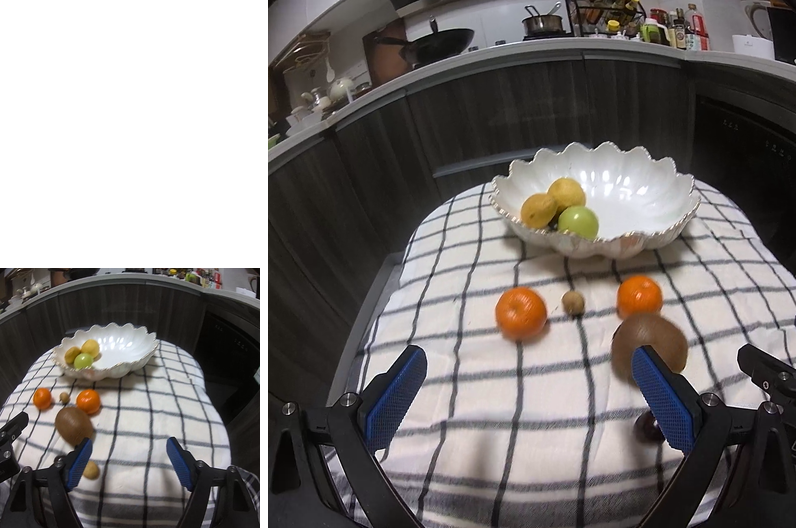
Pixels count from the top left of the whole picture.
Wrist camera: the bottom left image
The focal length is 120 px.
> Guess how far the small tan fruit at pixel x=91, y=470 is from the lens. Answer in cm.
About 13.7cm from the camera.
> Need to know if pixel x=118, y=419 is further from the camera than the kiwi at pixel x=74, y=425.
yes
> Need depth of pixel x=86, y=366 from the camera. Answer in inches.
I'd say 10.6in.
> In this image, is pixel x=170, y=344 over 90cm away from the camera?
no
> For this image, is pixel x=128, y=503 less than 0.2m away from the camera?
yes
